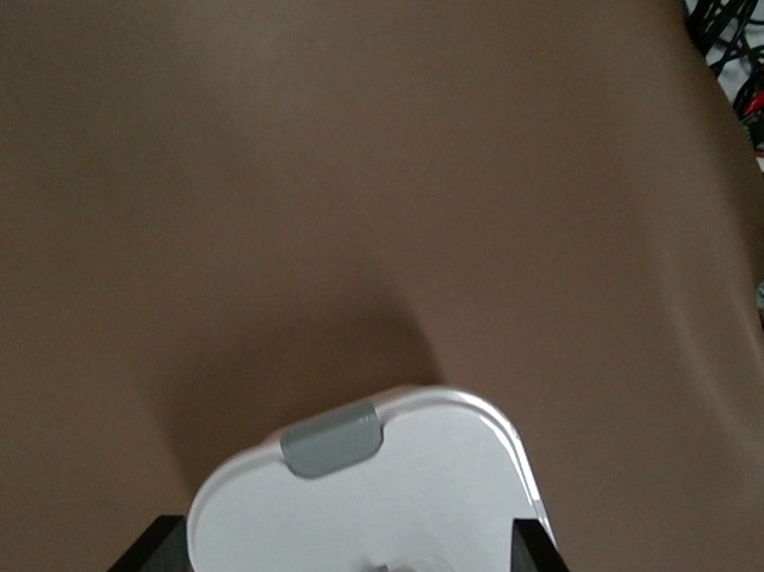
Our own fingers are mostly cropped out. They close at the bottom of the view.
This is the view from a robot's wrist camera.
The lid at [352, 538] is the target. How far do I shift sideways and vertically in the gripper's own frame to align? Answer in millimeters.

left 10 millimeters, down 86 millimeters

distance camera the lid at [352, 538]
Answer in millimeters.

363 millimeters

